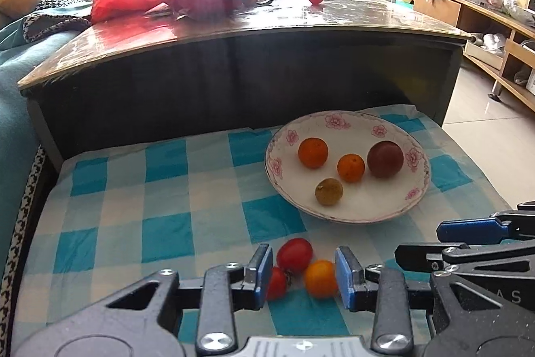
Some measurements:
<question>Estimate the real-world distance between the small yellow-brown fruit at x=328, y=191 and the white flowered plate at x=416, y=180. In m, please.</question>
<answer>approx 0.099 m</answer>
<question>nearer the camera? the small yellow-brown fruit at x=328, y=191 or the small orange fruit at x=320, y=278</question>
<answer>Going with the small orange fruit.</answer>
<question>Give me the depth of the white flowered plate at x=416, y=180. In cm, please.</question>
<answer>31.1 cm, roughly.</answer>
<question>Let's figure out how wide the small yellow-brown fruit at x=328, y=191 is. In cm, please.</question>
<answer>Around 2.9 cm across.</answer>
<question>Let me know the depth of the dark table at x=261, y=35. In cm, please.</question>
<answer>It's roughly 30.8 cm from the lens.</answer>
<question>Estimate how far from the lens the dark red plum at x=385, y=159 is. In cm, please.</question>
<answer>Close to 31.8 cm.</answer>
